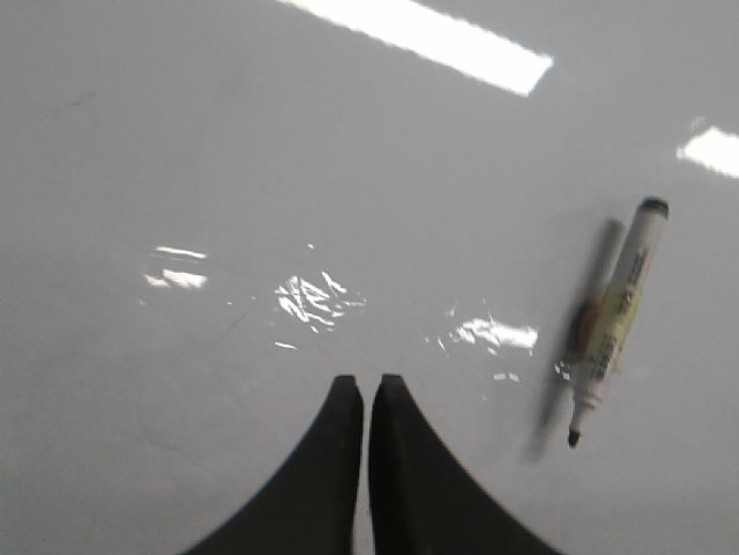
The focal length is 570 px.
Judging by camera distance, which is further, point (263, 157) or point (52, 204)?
point (263, 157)

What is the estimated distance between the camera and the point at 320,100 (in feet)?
0.825

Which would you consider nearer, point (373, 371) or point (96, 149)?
point (96, 149)

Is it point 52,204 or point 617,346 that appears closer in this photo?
point 52,204

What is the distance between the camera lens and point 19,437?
20.9 centimetres

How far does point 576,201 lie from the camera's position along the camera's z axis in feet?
0.993

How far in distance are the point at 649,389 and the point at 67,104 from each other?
31.7 cm

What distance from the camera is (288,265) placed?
246mm

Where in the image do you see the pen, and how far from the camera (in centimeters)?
(611, 322), 27.6 centimeters

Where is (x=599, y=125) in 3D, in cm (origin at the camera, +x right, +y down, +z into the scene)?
(12.4, -7.0, 30.9)

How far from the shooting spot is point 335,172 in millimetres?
254

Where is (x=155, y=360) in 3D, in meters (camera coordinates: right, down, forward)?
(-0.085, 0.042, 0.226)

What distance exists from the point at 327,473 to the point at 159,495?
0.592 ft

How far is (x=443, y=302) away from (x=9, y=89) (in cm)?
19.6

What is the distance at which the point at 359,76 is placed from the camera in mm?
258

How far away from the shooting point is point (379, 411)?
100 mm

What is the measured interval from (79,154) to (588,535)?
0.305 m

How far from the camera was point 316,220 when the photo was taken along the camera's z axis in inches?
9.86
